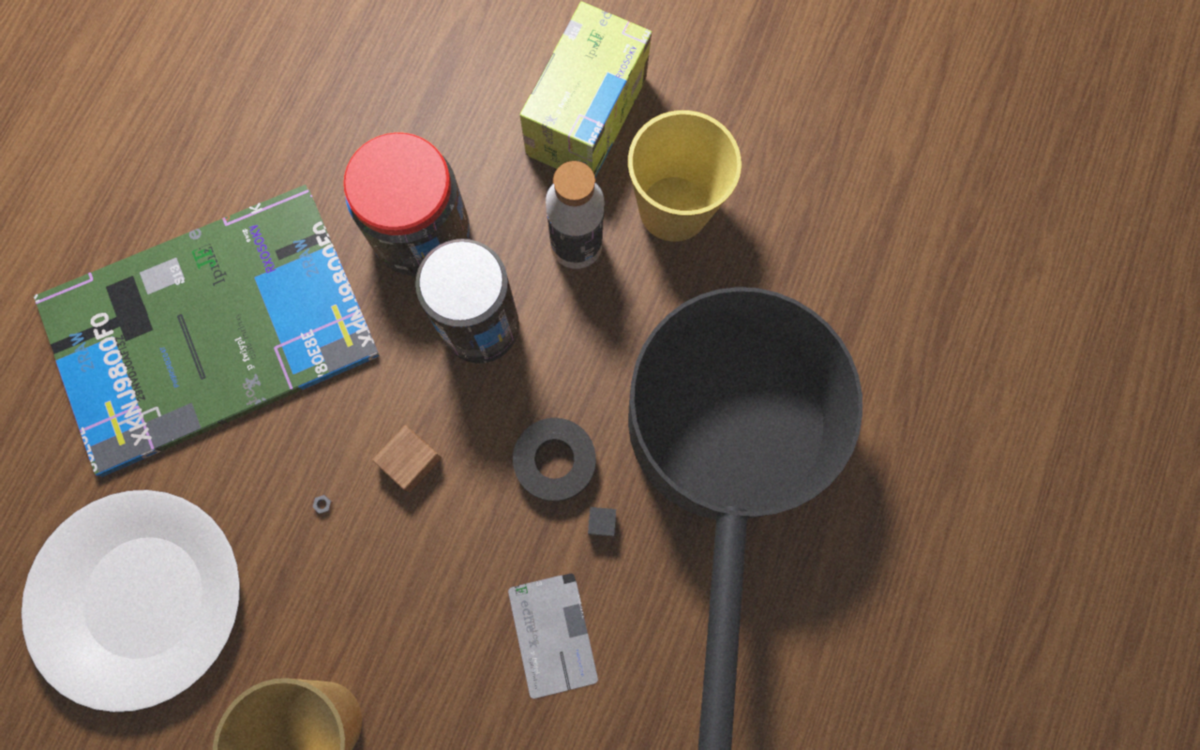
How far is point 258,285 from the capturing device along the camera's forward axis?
75.3 cm

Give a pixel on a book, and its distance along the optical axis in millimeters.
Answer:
(203, 329), 744 millimeters

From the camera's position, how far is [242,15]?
2.693ft

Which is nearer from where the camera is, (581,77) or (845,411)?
(845,411)

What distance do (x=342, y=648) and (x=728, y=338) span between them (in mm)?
399

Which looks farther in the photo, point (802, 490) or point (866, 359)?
point (866, 359)

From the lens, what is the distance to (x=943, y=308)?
76.8 centimetres

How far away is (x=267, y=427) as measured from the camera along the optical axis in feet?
2.421

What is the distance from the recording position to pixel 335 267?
75.7 cm

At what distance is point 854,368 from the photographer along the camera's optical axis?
2.156 ft

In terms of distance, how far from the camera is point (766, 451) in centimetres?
73.5

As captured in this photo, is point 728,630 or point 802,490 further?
point 802,490

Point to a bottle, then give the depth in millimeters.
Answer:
(575, 216), 672 millimeters

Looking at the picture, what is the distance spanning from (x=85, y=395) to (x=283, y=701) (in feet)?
0.981

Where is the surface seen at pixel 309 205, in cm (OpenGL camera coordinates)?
(-25.0, 14.6, -76.9)

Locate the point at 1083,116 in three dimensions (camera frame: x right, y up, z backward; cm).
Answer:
(43.8, 23.4, -80.9)

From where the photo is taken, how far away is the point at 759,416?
741mm

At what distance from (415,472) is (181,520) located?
18.9 centimetres

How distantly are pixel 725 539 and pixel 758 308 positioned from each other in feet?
0.615
